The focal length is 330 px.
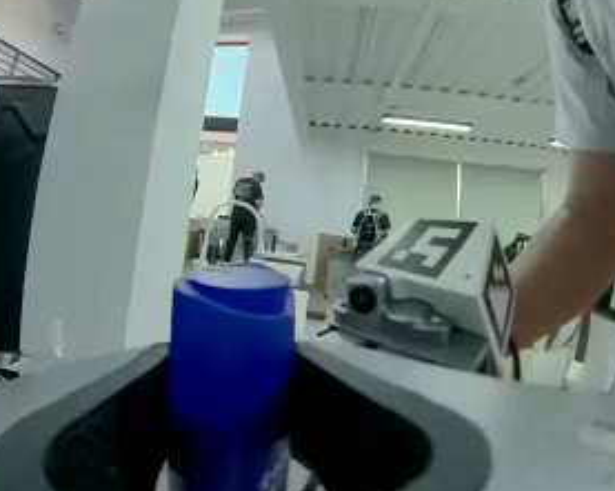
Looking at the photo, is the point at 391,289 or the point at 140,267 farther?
the point at 140,267

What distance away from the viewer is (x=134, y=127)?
0.465 m

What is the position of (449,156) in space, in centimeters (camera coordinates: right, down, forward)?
(245.0, -142.1, 556.2)

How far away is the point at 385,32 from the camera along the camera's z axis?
2.637 metres

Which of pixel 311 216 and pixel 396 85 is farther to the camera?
pixel 311 216

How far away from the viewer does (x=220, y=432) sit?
9.7 cm

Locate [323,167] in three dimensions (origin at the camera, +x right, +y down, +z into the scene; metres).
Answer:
(0.284, -1.281, 5.546)

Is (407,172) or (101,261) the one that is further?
(407,172)

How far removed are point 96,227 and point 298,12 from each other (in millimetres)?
2635

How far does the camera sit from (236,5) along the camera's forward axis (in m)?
4.682

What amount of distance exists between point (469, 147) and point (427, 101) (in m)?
1.924

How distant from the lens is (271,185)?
5563 mm

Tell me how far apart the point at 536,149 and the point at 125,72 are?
22.395ft

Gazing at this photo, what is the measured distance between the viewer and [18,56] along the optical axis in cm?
395.8

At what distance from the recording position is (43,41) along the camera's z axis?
4.405m

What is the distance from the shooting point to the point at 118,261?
0.479 m

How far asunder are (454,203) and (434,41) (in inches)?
137.07

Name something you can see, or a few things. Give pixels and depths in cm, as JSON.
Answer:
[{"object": "blue bottle", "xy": [234, 469], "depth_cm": 9.9}]
